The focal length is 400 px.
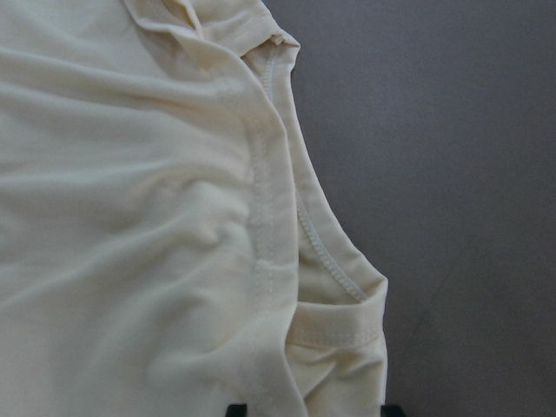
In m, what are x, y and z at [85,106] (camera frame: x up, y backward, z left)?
(0.054, -0.214, 0.103)

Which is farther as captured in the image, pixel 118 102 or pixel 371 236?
pixel 118 102

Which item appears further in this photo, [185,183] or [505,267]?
[185,183]

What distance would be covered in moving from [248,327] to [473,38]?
198 mm

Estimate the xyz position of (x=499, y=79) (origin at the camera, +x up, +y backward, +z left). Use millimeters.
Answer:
(68, -213, -117)

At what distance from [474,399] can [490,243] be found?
66 millimetres

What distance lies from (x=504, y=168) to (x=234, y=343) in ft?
0.495

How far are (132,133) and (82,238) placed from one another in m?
0.058

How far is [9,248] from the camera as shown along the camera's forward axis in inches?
7.69

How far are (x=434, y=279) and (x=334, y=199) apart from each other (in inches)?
2.32

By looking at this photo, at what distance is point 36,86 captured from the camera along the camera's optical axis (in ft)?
0.724

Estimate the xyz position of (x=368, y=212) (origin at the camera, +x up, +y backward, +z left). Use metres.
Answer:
(-0.003, -0.195, -0.043)

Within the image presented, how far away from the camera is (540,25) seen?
22.3 centimetres

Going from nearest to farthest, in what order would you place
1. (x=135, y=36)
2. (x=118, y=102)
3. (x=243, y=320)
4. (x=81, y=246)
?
(x=243, y=320) → (x=81, y=246) → (x=118, y=102) → (x=135, y=36)

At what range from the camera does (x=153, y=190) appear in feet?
0.651

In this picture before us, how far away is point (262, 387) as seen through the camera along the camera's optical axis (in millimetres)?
158

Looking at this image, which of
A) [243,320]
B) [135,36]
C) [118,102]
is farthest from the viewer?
[135,36]

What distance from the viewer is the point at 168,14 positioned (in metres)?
0.243

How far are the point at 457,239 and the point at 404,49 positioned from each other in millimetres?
114

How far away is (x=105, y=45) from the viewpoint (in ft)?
0.778

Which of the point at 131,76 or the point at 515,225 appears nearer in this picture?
the point at 515,225

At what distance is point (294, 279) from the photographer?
18.1 centimetres

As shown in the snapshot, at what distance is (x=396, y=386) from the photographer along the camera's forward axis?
6.48 inches
